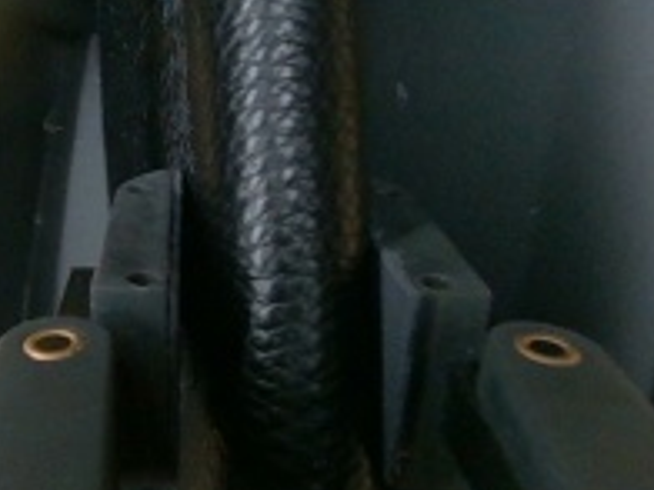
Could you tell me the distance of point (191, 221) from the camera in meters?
0.09

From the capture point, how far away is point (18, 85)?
0.541 ft

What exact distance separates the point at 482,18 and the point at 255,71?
2.56 inches

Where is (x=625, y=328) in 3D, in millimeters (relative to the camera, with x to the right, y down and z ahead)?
(46, 13, 127)

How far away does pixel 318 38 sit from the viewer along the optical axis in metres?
0.09

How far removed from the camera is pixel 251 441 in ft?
0.28

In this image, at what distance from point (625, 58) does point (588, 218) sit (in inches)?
1.04

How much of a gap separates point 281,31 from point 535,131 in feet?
0.20

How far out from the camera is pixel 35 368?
0.216 ft

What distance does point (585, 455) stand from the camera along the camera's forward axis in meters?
0.06

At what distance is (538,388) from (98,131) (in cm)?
13.5

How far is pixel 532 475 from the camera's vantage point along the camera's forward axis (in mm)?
65

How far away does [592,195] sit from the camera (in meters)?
0.13

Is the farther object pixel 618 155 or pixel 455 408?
pixel 618 155

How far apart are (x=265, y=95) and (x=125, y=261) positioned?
0.03 m

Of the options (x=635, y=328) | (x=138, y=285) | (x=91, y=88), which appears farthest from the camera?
(x=91, y=88)

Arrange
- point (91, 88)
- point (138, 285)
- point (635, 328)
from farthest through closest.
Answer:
point (91, 88)
point (635, 328)
point (138, 285)

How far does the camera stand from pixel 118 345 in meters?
0.07

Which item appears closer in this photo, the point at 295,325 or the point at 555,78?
the point at 295,325

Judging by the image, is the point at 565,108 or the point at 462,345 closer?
the point at 462,345

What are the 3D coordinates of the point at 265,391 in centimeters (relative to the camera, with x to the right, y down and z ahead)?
(-0.7, 1.7, 8.5)

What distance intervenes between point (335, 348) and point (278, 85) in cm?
3.2

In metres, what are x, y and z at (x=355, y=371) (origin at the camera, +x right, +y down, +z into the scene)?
(0.003, 0.015, 0.088)
